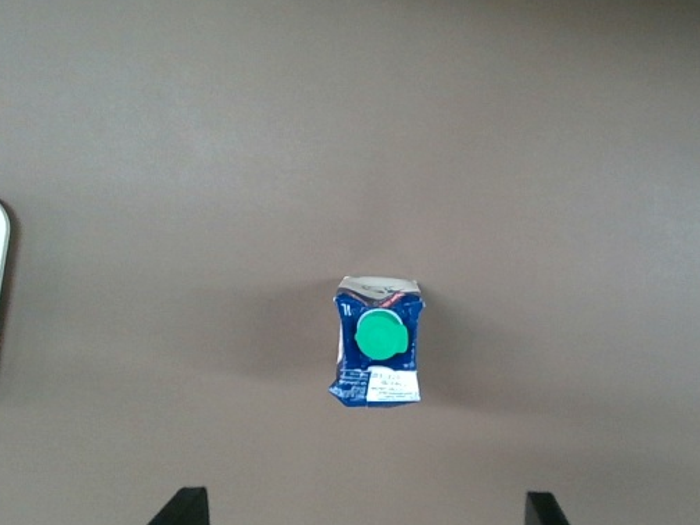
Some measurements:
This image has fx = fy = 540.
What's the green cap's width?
I'd say 3.3 cm.
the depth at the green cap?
Close to 35.3 cm.
